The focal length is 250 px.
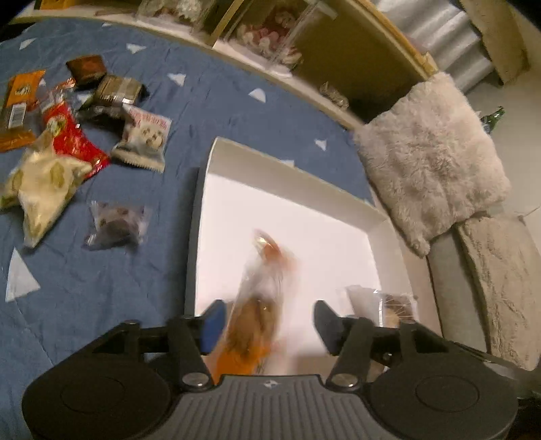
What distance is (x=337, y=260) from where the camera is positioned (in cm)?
35.1

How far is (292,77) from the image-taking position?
0.548 metres

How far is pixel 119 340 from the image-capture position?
0.261ft

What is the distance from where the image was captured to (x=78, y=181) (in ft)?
0.526

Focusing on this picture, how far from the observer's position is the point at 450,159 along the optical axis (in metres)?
0.430

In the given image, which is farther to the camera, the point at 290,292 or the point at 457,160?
the point at 457,160

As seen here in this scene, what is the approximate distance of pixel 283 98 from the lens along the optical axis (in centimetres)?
45.6

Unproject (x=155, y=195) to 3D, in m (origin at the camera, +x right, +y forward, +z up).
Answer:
(-0.114, 0.233, 0.052)

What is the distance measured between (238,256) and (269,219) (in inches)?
2.87

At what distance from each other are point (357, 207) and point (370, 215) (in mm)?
35

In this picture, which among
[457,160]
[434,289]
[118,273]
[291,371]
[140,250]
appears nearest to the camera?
[118,273]

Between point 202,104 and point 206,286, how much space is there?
26.6cm

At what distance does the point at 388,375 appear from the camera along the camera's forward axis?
2.30 inches

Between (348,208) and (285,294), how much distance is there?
18.8 centimetres

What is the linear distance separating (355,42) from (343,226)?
656mm

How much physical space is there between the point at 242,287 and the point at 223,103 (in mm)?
290

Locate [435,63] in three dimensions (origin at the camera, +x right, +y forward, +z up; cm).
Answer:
(44.8, 42.8, 49.6)

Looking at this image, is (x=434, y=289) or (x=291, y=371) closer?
(x=291, y=371)

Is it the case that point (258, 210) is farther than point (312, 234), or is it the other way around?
point (312, 234)

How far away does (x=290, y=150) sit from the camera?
394mm

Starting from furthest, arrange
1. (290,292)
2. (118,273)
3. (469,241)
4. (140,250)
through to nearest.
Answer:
(469,241) → (290,292) → (140,250) → (118,273)

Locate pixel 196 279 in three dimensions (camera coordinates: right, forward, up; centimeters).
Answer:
(-5.1, 17.2, -2.2)

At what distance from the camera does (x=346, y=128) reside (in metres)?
0.606
